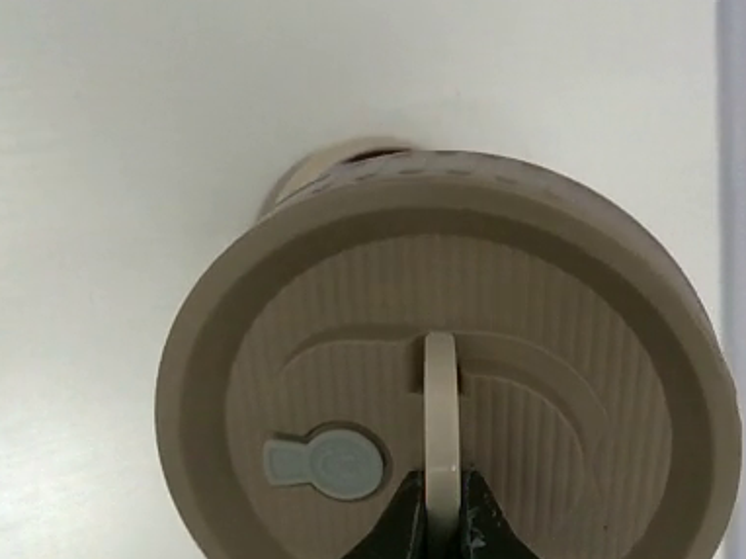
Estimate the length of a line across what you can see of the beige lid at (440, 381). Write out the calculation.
Physical size ≈ 10.7 cm
Endpoints: (161, 365), (736, 398)
Size in the image = √((736 - 161)² + (398 - 365)²) = 576 px
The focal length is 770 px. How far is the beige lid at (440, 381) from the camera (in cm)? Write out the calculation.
Depth = focal length · physical size / size in the image = 770 · 10.7 / 576 = 14.3 cm
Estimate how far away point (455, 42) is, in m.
0.404
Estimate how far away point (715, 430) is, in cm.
14.3
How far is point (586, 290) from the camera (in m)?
0.136
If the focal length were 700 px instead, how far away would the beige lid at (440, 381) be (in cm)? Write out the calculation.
Depth = focal length · physical size / size in the image = 700 · 10.7 / 576 = 13.0 cm
